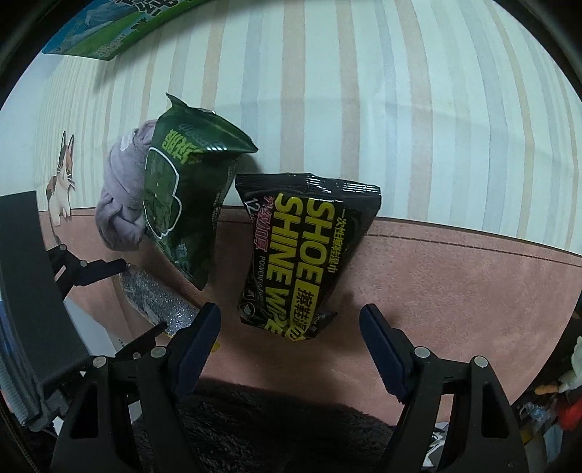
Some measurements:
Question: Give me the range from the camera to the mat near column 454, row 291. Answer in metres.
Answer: Around 0.123 m.

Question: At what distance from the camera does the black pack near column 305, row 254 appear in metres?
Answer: Around 0.120 m.

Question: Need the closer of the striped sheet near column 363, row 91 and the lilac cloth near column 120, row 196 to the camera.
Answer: The striped sheet.

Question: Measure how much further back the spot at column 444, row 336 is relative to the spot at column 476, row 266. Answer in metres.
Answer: Around 0.021 m.

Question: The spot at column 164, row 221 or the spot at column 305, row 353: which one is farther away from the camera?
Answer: The spot at column 305, row 353.

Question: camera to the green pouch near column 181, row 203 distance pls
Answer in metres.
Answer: Around 0.112 m.

